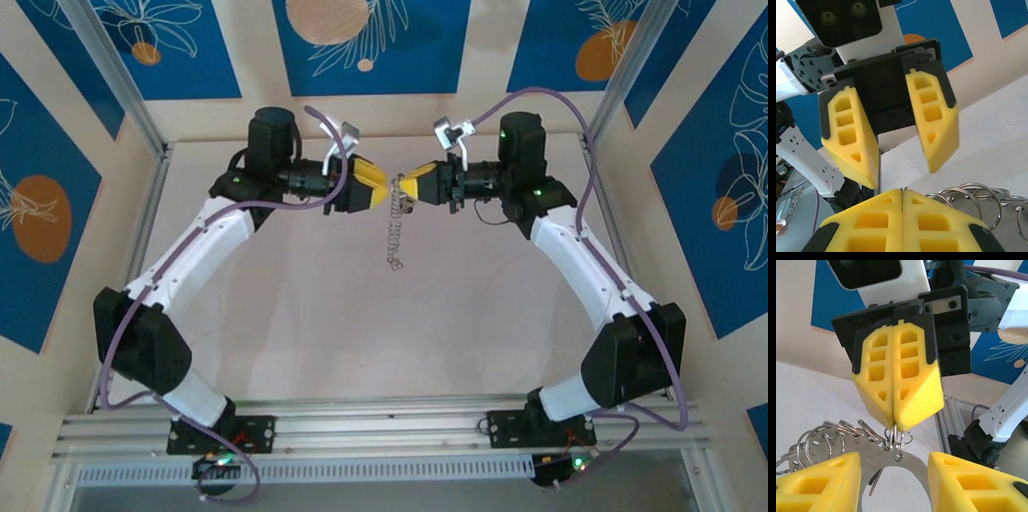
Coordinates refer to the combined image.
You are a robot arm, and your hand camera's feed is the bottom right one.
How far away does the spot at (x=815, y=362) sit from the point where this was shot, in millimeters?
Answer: 733 mm.
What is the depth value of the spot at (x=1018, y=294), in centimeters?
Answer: 23.7 cm.
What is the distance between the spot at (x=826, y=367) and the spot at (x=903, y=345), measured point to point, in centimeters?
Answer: 68.7 cm.
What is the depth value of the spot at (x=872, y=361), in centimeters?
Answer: 12.1 cm.
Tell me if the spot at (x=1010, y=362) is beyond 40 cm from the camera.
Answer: Yes.
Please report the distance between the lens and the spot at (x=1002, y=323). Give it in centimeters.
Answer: 25.6 cm.
